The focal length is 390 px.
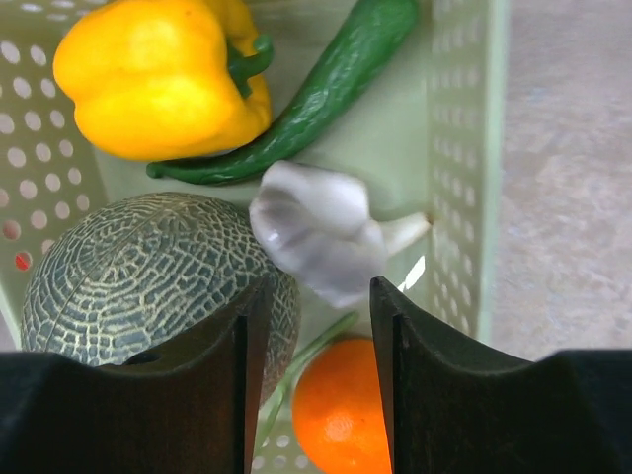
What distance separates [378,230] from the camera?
192mm

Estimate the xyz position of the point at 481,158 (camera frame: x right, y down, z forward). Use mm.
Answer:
(57, -30, 138)

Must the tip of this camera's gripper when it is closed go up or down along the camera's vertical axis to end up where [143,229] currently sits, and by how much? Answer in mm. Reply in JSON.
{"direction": "up", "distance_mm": 21}

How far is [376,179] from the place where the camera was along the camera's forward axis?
0.221 m

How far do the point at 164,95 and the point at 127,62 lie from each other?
0.69 inches

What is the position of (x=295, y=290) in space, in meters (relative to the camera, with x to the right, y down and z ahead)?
(-0.012, 0.022, 0.178)

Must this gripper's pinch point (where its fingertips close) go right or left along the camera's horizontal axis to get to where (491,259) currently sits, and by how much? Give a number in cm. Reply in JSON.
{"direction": "right", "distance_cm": 6.6}

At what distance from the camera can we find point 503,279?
0.241 m

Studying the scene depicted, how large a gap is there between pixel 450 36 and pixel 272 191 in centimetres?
9.9

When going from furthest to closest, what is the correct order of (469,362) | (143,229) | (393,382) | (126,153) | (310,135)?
(310,135) → (126,153) → (143,229) → (393,382) → (469,362)

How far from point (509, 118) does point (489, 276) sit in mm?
105

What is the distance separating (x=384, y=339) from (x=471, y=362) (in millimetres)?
43

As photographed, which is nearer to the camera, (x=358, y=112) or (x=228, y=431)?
(x=228, y=431)

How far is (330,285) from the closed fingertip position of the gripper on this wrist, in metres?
0.017

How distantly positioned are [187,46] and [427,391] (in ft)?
0.455

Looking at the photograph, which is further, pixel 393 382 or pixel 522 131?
pixel 522 131

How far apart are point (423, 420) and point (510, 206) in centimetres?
18.7

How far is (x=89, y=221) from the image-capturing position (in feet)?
0.516

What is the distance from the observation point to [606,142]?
0.209m

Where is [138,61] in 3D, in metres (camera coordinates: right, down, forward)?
(-0.068, -0.067, 0.143)

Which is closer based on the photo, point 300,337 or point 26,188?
point 26,188

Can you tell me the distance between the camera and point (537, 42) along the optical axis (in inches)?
7.64

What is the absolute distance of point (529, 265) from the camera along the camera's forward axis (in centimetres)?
23.7

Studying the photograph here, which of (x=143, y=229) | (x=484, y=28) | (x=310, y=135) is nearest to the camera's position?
(x=484, y=28)

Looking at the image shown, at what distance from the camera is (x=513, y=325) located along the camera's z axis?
25.2 centimetres

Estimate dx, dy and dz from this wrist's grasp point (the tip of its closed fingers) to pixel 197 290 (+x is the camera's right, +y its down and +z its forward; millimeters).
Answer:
(-44, 1, -12)

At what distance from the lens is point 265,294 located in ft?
0.423
